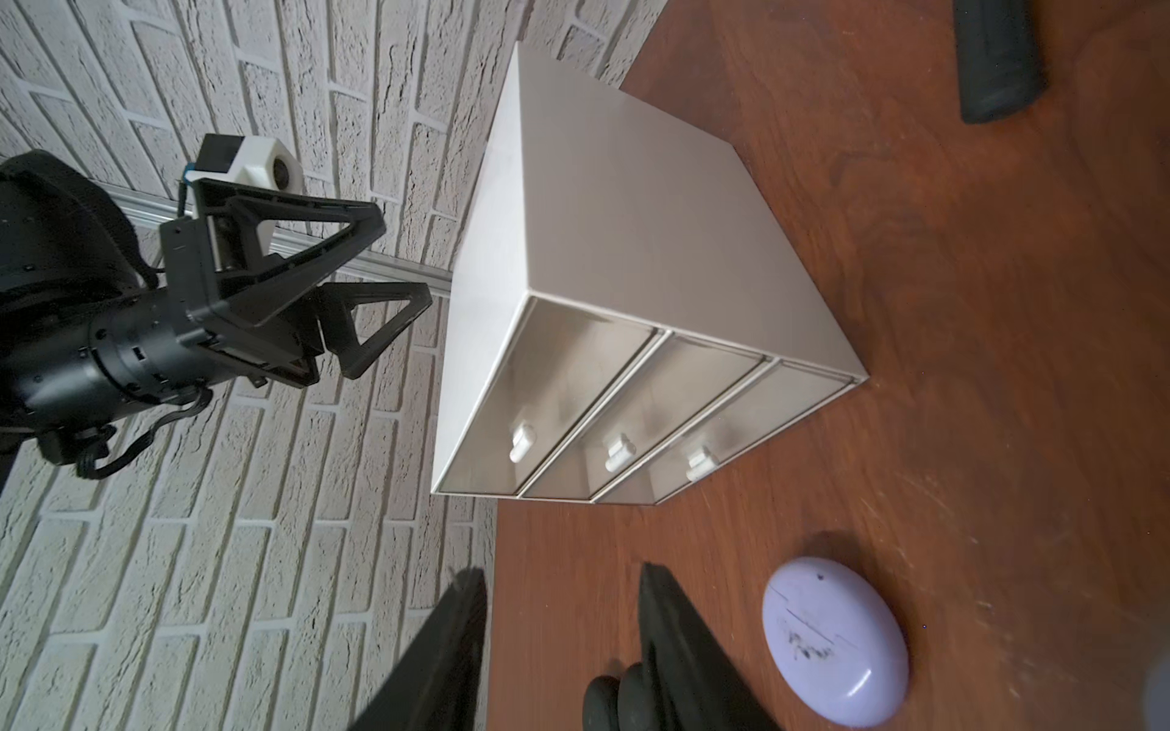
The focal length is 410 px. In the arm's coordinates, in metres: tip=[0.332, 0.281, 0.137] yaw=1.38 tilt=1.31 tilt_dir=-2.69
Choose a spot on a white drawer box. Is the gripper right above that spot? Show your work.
White drawer box: at (643, 333)
Going straight down, the gripper lands at: (903, 583)
Gap right in the image: about 0.002 m
Gap up in the image: about 0.068 m
Image right, in the arm's axes = (cos(yaw), sin(yaw)) = (cos(1.38), sin(1.38)) = (0.190, 0.982)
Image up, in the arm's axes = (-sin(yaw), cos(yaw)) = (-0.982, 0.190)
Move = gap right * image right + gap up * image up = 0.002 * (0.190, 0.982) + 0.068 * (-0.982, 0.190) = (-0.066, 0.015) m
Target = tip + move = (0.332, 0.281) + (-0.066, 0.015) = (0.266, 0.296) m
Distance to move = sqrt((-0.066)^2 + 0.015^2) = 0.068 m
Lined up (within 0.02 m)? 0.068 >= 0.02, so no
